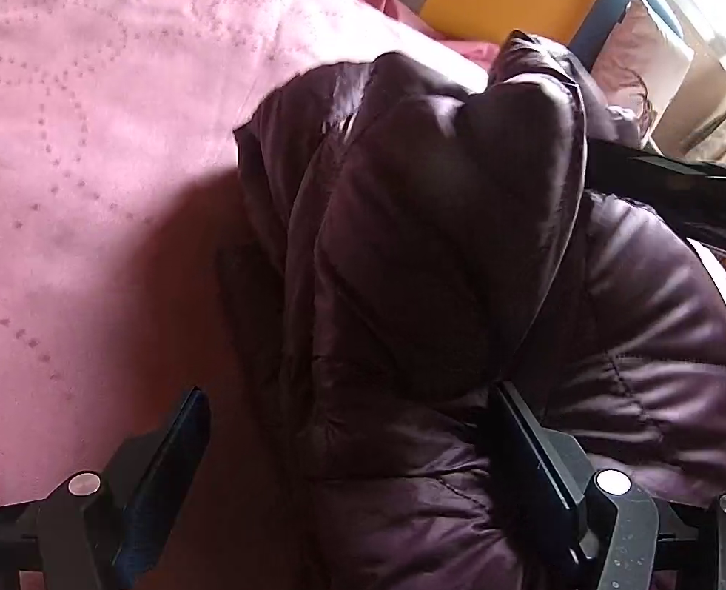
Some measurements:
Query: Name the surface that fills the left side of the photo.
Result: pink patterned fabric
Query: Tell me which of the spot at pixel (582, 534) and the spot at pixel (58, 290) sits nearer to the lens.
Result: The spot at pixel (582, 534)
Query: From the camera's point of view, is the spot at pixel (202, 180) or the point at (636, 58) farther away?
Result: The point at (636, 58)
Query: how far away is the spot at pixel (162, 370) from the camera in this shot
Result: 137 mm
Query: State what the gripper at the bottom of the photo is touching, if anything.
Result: dark purple quilted material
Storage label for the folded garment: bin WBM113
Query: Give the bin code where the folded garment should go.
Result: WBM113
Query: How much more distant than the spot at pixel (379, 528) is the spot at pixel (205, 528)?
Result: 22 mm
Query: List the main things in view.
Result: dark purple quilted jacket, pink fabric, pale pillow, black gripper parts
